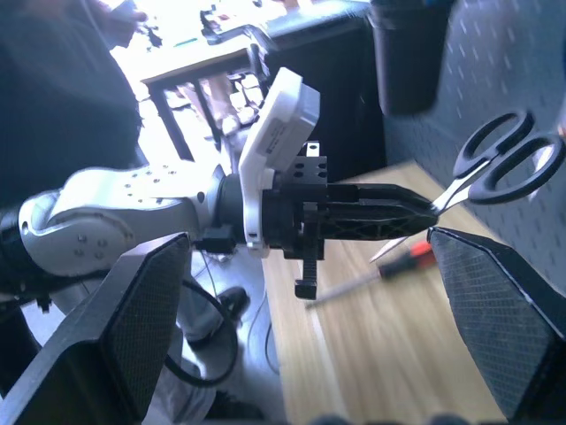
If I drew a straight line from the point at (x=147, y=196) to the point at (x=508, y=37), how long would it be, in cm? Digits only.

32.5

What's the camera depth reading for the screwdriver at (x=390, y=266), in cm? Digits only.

39.5

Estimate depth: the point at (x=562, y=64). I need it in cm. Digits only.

25.3

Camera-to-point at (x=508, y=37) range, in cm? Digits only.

29.8

